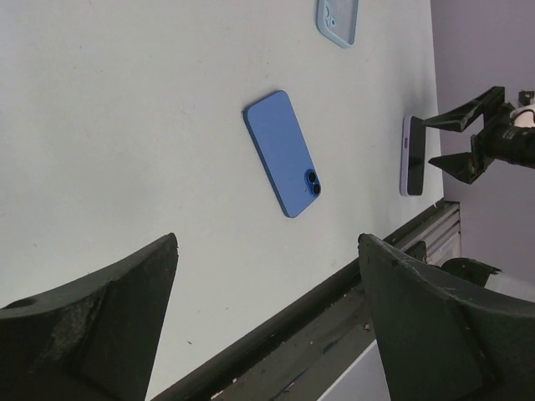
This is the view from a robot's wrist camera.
**Question:** The blue case @ x=270, y=119 — real length?
A. 8 cm
B. 15 cm
**Answer:** B

**Question:** Give the depth of the phone @ x=413, y=142 relative to the camera.
A. 61 cm
B. 110 cm
**Answer:** A

**Question:** Out of the light-blue case @ x=337, y=14 and the blue case @ x=270, y=119, which one is the farther away?
A. the light-blue case
B. the blue case
**Answer:** A

**Question:** What is the distance between the blue case @ x=270, y=119 and the phone @ x=413, y=142, measured point to point?
A. 35 cm
B. 9 cm
C. 18 cm
D. 4 cm
**Answer:** A

